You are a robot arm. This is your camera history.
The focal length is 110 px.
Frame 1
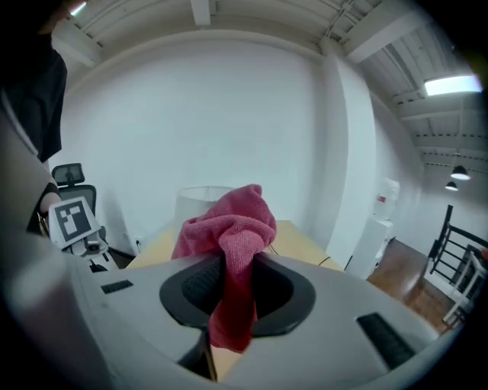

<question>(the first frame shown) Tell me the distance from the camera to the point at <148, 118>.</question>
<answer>~750 millimeters</answer>
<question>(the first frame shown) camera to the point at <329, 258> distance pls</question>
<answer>~504 millimeters</answer>
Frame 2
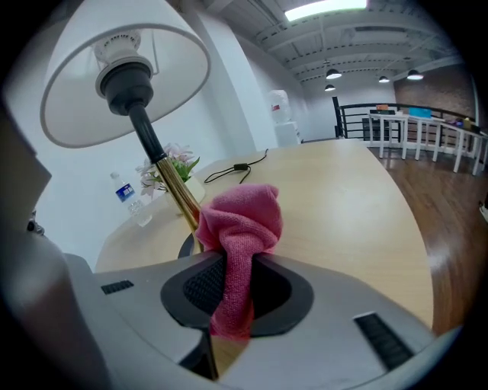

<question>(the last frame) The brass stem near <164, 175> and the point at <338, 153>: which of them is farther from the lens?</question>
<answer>the point at <338, 153></answer>
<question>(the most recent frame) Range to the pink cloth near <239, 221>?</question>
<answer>~91 millimeters</answer>
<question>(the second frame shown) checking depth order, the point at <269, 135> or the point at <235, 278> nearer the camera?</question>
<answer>the point at <235, 278></answer>
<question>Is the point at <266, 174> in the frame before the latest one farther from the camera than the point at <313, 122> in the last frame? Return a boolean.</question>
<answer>false</answer>
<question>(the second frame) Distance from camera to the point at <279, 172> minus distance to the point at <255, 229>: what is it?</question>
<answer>~234 millimeters</answer>
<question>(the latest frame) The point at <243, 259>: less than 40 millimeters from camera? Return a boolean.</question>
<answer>false</answer>
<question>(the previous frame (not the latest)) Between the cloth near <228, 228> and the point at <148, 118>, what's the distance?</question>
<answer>~1265 millimeters</answer>
